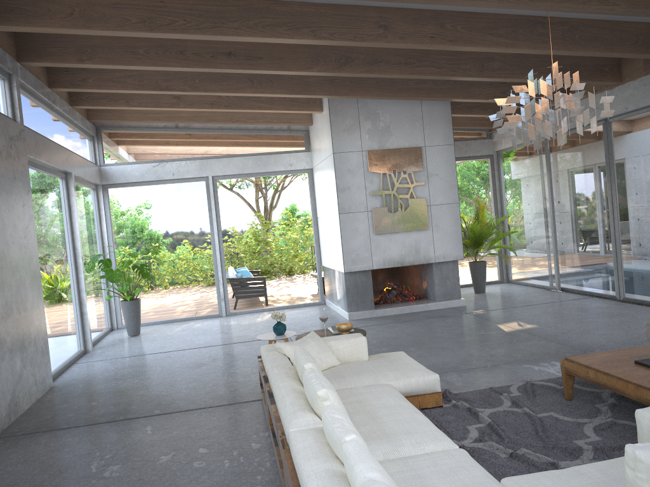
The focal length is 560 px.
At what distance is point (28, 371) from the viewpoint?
19.0 ft

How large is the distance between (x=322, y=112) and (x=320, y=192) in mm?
1561

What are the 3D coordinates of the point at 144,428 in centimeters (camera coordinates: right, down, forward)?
(-152, 156, 474)

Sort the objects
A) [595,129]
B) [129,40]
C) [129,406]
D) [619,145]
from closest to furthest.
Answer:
[595,129]
[129,406]
[129,40]
[619,145]

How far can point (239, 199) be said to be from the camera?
10805mm

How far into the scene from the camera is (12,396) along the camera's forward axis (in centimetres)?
532

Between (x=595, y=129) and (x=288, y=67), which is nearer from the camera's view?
(x=595, y=129)

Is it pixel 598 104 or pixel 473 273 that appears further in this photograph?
pixel 473 273

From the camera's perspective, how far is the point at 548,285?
10282 millimetres

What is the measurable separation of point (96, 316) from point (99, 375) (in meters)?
2.87

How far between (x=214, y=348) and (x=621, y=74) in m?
6.80

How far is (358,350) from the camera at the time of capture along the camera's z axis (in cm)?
515

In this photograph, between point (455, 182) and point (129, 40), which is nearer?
point (129, 40)

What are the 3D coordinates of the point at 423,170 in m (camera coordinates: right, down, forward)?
(1.61, -1.20, 9.20)

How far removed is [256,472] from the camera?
144 inches

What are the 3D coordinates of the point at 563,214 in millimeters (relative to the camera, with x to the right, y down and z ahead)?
(4129, -511, 9752)

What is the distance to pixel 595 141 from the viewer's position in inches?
344

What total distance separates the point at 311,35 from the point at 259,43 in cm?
129

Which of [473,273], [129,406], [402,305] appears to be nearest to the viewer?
[129,406]

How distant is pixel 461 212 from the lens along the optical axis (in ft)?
38.1

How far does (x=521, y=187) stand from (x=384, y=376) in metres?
7.46

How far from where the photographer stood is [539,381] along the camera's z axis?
4.96 m

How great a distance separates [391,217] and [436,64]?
261 centimetres
